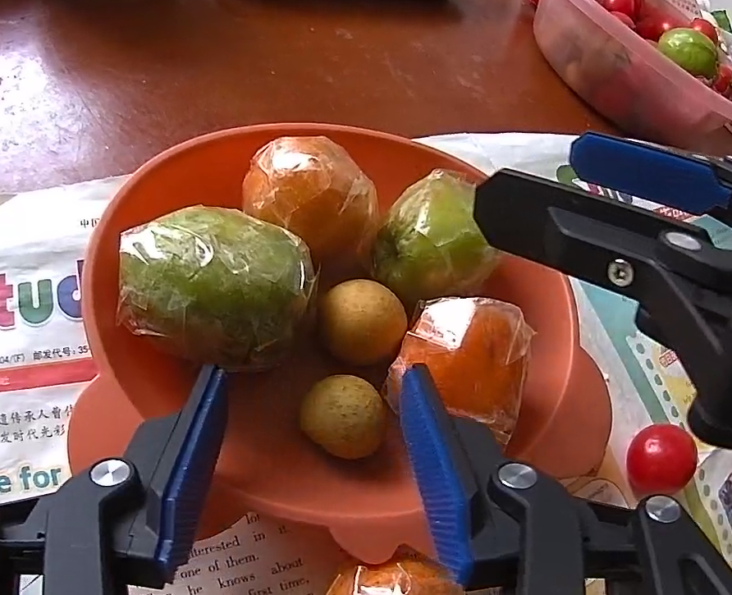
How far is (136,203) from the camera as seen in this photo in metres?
0.138

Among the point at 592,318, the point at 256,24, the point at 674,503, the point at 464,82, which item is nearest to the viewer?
the point at 674,503

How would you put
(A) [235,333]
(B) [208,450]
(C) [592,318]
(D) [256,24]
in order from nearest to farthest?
(B) [208,450]
(A) [235,333]
(C) [592,318]
(D) [256,24]

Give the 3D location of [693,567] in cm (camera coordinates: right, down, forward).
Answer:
(5.1, 4.2, 5.8)

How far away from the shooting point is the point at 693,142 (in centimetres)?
30.1

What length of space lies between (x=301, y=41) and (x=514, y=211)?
200mm

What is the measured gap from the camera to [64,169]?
0.165 meters

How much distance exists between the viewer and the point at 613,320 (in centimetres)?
21.0

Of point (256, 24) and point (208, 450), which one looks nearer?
point (208, 450)

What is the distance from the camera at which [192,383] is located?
13.3 cm

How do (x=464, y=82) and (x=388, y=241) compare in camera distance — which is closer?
(x=388, y=241)

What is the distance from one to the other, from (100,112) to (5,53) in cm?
8.2

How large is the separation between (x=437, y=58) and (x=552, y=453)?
238mm

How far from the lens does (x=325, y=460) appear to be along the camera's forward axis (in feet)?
0.444

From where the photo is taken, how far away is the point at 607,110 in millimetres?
299

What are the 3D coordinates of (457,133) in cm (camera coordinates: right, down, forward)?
(4.6, -8.0, 23.7)

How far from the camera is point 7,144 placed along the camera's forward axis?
6.39 inches

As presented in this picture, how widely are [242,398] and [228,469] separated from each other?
2.9 centimetres

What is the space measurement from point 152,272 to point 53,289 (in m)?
0.048

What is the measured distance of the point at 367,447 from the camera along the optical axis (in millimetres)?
134

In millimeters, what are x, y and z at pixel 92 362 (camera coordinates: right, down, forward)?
(-79, 20, 132)

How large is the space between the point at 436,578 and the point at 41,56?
0.272 m

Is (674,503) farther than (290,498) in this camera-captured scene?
No
